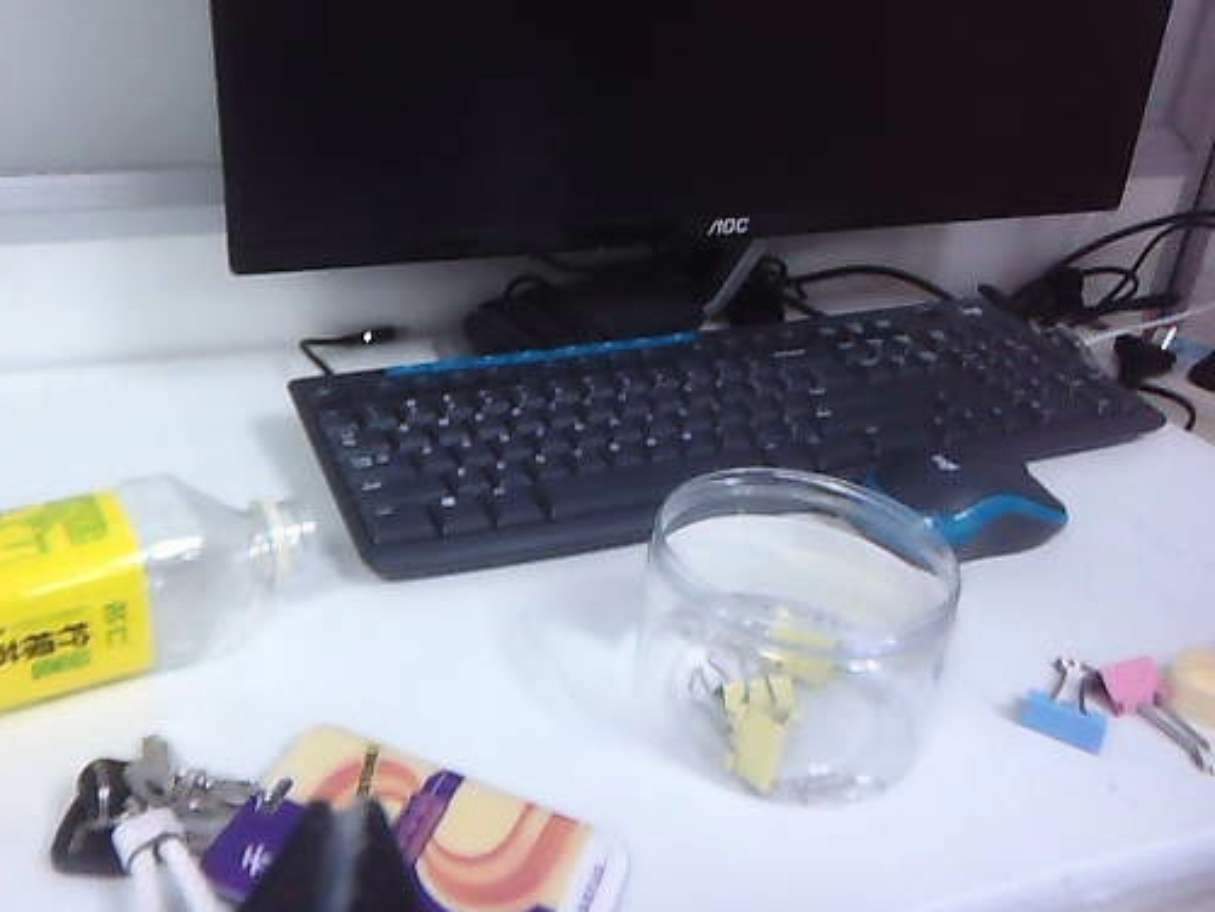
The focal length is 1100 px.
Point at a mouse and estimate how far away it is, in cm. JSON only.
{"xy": [985, 503], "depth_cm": 46.8}
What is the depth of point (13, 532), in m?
0.365
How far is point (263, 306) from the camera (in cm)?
64.7
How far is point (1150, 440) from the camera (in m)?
0.591
